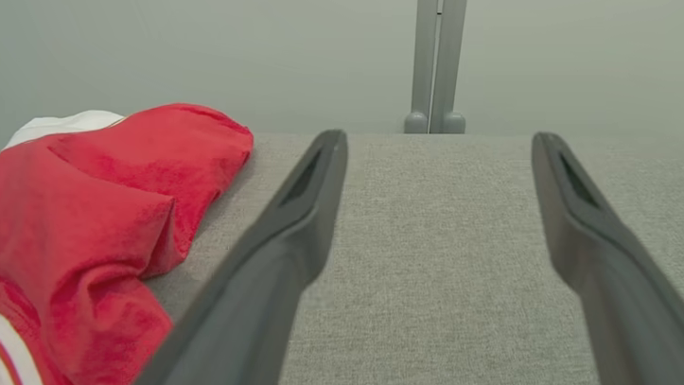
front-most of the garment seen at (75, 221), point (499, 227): The garment seen at (75, 221).
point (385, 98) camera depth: 75.9 centimetres.
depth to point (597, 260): 7.0 centimetres.
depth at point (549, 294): 26.9 centimetres.
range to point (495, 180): 37.4 centimetres.
